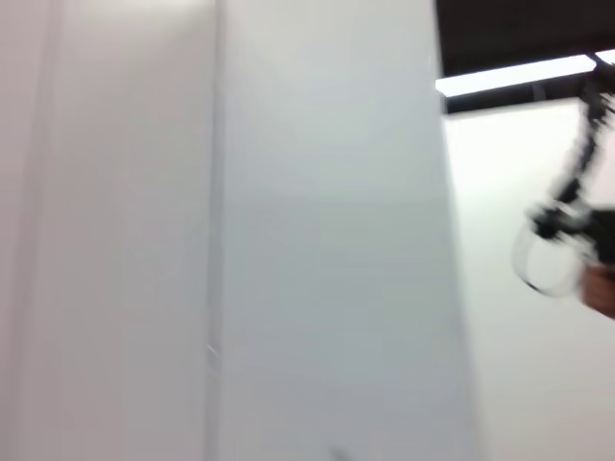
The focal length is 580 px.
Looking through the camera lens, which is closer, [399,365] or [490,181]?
[399,365]

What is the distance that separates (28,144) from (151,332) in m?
0.272

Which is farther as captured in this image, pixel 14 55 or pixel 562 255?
pixel 562 255

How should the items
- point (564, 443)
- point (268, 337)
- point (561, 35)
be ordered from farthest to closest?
1. point (561, 35)
2. point (564, 443)
3. point (268, 337)

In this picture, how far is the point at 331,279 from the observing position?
0.816 m

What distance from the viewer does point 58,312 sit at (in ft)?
2.208

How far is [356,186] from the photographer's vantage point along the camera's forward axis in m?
0.841

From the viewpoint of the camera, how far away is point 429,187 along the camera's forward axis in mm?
810

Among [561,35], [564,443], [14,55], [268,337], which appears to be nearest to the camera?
[14,55]

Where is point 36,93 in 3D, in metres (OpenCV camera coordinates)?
(-0.292, -0.154, 0.653)

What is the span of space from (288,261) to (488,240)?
0.626 metres

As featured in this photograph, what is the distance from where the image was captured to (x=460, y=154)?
135.5 centimetres

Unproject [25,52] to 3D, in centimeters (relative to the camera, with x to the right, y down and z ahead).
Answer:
(-29.5, -19.4, 63.3)

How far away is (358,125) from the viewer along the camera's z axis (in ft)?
2.827

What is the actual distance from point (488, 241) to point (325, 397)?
2.209 ft

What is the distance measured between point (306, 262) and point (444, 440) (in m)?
0.292

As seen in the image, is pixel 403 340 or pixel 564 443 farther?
pixel 564 443

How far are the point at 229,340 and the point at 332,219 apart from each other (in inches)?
8.88

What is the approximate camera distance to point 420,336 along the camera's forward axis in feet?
2.501

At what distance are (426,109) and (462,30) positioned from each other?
1.547m

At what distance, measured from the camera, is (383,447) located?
0.736 m

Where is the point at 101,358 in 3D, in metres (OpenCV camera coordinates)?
(-0.239, 0.151, 0.705)

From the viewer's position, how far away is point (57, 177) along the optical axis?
68.2cm
